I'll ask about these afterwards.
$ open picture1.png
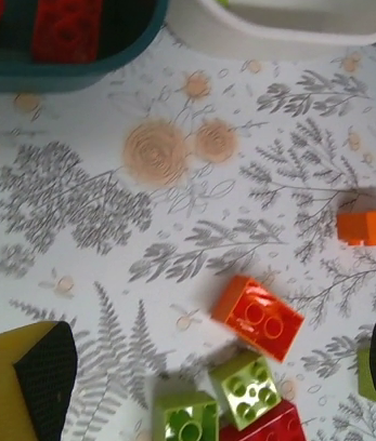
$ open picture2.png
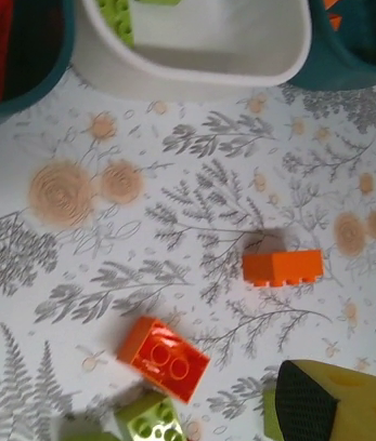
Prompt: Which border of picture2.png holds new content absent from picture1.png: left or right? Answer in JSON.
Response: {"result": "right"}

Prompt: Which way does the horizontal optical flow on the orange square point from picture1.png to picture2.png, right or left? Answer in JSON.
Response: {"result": "left"}

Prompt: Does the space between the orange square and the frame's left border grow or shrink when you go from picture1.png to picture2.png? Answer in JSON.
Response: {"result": "shrink"}

